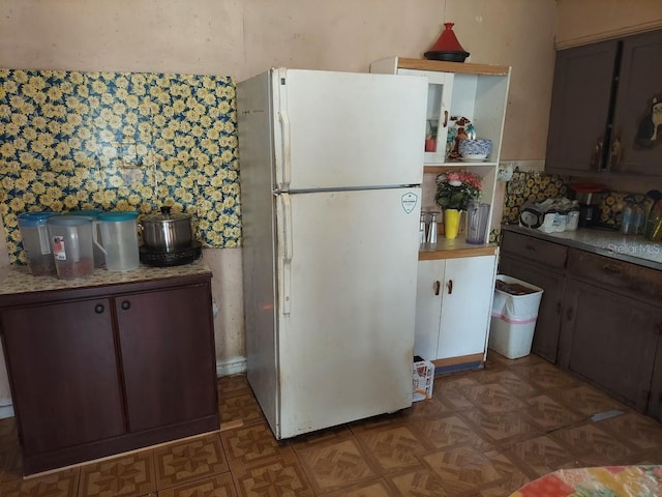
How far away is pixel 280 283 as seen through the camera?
2104mm

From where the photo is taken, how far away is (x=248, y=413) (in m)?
2.58

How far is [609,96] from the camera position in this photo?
2.93 meters

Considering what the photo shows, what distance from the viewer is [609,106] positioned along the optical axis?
2945 millimetres

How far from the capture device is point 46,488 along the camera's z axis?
2.03 metres

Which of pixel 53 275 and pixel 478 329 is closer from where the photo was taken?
pixel 53 275

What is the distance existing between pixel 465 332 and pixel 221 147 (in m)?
1.90

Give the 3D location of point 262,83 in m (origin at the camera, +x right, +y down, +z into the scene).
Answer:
(-0.30, -0.72, 2.02)

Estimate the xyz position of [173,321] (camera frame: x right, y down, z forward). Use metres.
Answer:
(-0.75, 0.35, 2.20)

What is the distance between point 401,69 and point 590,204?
183 centimetres

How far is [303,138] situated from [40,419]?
5.59ft

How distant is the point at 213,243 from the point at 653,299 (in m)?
2.44

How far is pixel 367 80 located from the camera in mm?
2059

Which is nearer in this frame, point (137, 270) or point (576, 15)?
point (137, 270)

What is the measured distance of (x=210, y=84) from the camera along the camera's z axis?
2518 millimetres

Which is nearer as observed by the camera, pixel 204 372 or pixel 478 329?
pixel 204 372

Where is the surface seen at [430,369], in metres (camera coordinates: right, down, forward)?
(0.58, 0.70, 2.69)

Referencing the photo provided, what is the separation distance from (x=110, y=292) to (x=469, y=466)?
1829 mm

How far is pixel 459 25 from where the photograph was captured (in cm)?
303

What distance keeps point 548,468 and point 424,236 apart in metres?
1.45

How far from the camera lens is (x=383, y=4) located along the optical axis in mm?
2795
